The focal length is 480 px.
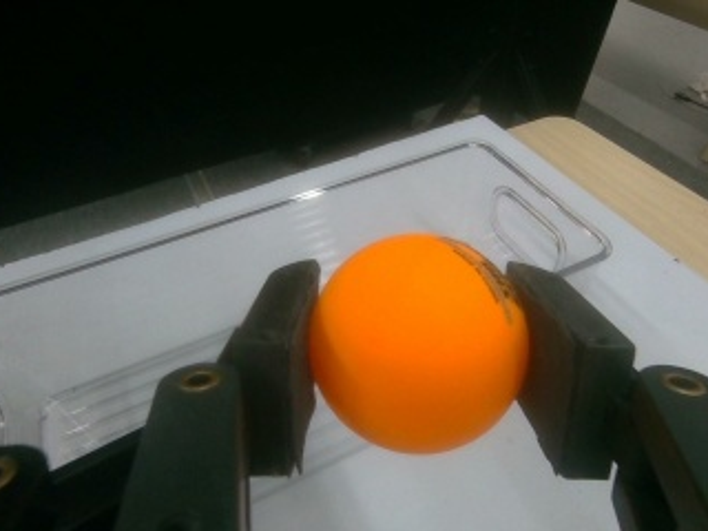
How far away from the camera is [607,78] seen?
1891 mm

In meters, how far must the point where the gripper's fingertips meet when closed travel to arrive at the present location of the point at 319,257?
0.15

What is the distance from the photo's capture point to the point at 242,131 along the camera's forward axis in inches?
50.64

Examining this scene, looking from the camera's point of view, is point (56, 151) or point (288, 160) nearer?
point (56, 151)

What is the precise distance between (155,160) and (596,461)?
1.33 metres

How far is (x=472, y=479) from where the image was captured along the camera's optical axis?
8.17 inches

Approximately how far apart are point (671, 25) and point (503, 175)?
2.63 m

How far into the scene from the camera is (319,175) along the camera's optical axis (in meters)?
0.36

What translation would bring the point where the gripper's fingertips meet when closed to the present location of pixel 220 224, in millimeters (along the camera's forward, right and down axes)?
(106, -72, -25)

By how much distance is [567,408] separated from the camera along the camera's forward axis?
2.68 inches

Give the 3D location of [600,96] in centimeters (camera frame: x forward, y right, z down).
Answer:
(179.8, 94.1, -64.5)

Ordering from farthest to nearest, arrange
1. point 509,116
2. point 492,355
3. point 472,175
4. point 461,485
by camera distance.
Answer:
1. point 509,116
2. point 472,175
3. point 461,485
4. point 492,355

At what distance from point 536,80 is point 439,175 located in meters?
1.25

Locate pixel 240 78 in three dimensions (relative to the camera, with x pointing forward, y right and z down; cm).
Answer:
(113.4, -26.6, -43.9)

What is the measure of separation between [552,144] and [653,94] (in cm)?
177.0

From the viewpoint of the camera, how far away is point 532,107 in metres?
1.34

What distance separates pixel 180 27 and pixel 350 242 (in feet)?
3.06

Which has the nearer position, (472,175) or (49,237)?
(472,175)

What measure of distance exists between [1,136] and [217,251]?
1054mm

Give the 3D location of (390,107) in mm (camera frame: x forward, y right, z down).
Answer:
(1412, 109, -466)

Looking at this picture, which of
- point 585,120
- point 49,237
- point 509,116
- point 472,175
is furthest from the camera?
point 585,120

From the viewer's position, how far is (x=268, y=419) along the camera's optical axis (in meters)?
0.07

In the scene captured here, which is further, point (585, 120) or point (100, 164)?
point (585, 120)

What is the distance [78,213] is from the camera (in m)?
1.32

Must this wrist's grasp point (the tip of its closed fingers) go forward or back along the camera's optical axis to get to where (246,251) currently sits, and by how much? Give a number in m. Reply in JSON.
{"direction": "forward", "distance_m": 0.124}

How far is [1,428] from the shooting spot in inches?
7.81

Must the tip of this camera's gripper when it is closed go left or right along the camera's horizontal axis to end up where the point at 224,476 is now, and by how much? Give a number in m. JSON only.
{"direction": "left", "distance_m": 0.025}
